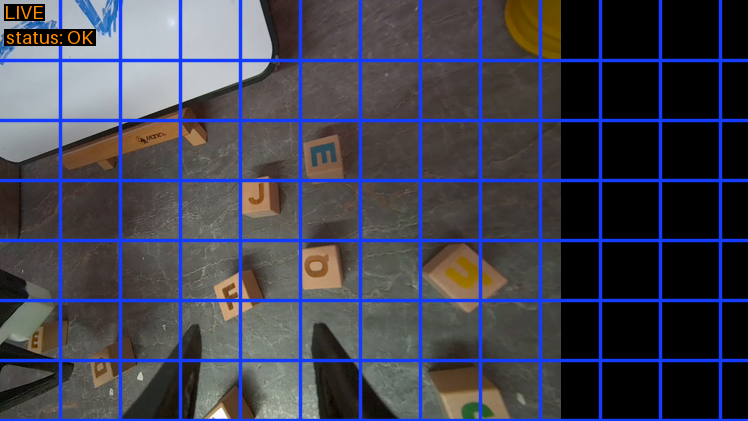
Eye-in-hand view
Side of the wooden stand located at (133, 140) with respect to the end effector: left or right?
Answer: Left for the wooden stand located at (133, 140).
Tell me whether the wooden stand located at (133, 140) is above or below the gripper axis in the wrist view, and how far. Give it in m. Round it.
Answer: The wooden stand located at (133, 140) is 0.03 m up.
